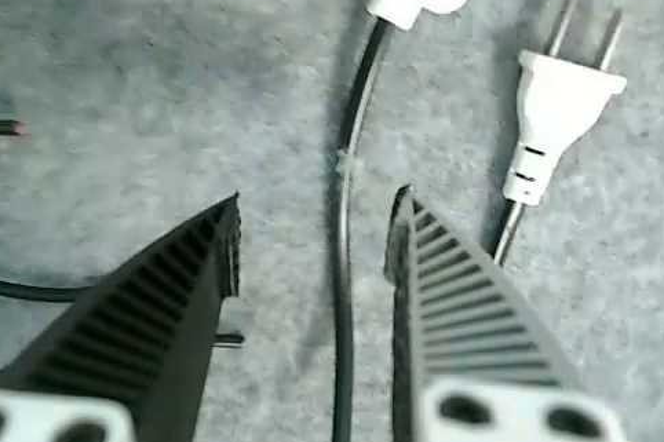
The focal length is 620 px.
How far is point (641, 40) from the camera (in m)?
0.169
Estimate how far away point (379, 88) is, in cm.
19.1
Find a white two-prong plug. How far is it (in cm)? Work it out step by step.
Pixel: (564, 97)
Endpoints: (522, 73), (592, 126)
Size in pixels = sqrt((592 - 522)**2 + (126 - 73)**2) = 88 px
Real size ~ 2.3 cm
Depth = focal length * real size / size in pixels = 620 * 2.3 / 88 = 16.2 cm
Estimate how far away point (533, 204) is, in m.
0.179
